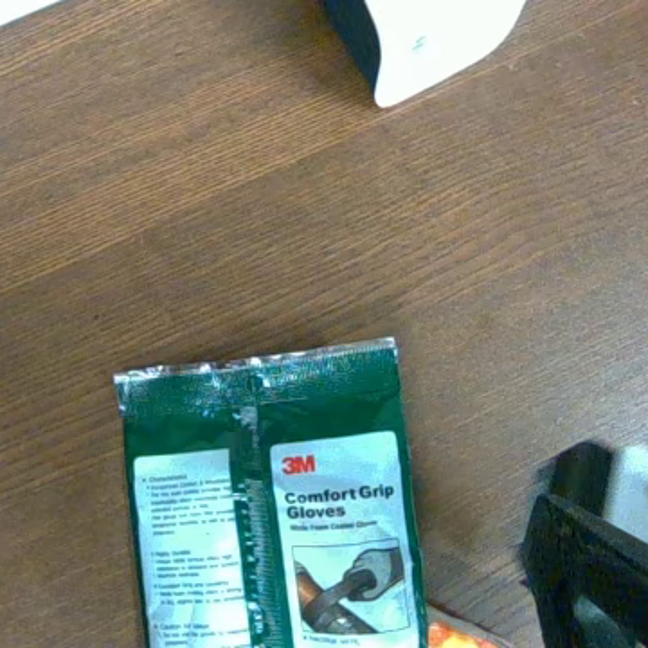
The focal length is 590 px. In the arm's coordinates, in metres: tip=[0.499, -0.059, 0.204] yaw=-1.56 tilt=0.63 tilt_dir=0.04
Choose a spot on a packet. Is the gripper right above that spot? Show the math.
Packet: at (265, 438)
Spot straight below the gripper: (246, 462)
Error right in the image ≈ 0.009 m
Error up in the image ≈ 0.012 m
Image right, in the arm's axes = (cos(yaw), sin(yaw)) = (cos(-1.56), sin(-1.56)) = (0.011, -1.000)
Image up, in the arm's axes = (-sin(yaw), cos(yaw)) = (1.000, 0.011)
Move = error right × image right + error up × image up = 0.009 × (0.011, -1.000) + 0.012 × (1.000, 0.011) = (0.012, -0.009) m
New position = tip + move = (0.499, -0.059) + (0.012, -0.009) = (0.511, -0.068) m
Distance to move = √(0.012² + (-0.009)²) = 0.015 m
Lined up (within 0.02 m)? 0.015 < 0.02, so yes
